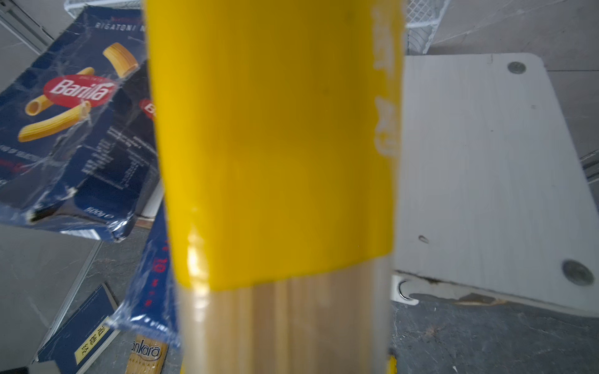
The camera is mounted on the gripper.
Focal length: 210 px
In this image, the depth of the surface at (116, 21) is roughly 0.215 metres.
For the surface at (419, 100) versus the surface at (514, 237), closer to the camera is the surface at (514, 237).
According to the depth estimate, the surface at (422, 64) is 0.203 metres from the camera.
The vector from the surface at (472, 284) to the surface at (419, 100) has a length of 0.140 metres.
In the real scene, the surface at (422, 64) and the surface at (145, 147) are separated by 0.260 metres, point to point.
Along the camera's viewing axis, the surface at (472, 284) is 0.127 metres out.
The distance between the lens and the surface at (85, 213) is 0.149 metres.
